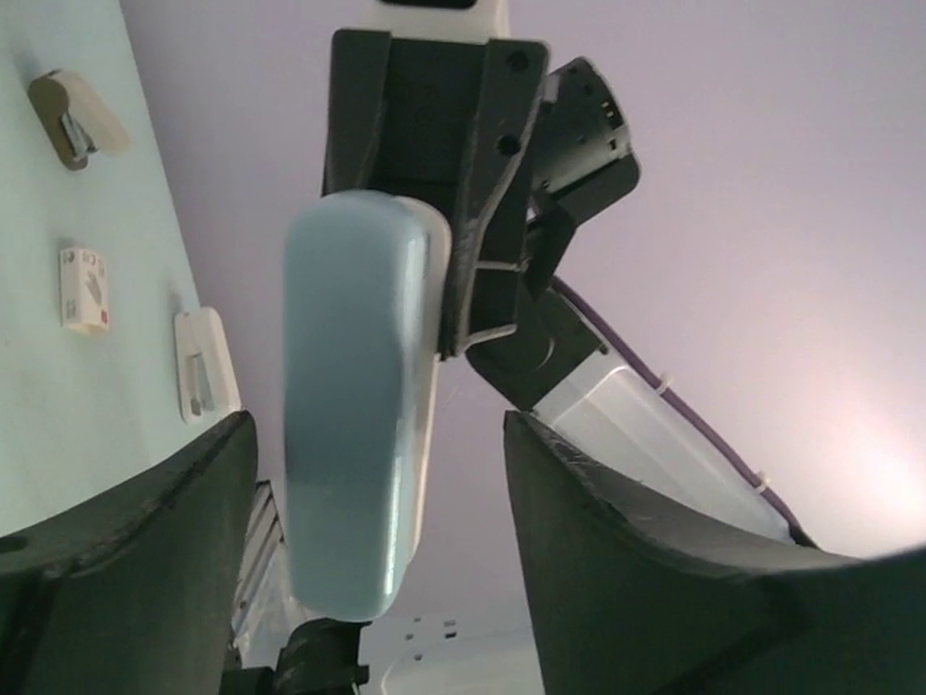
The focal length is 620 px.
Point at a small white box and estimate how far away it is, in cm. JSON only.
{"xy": [81, 264], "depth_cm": 42.0}
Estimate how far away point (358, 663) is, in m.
0.428
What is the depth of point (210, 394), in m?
0.574
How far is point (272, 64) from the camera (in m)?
0.641
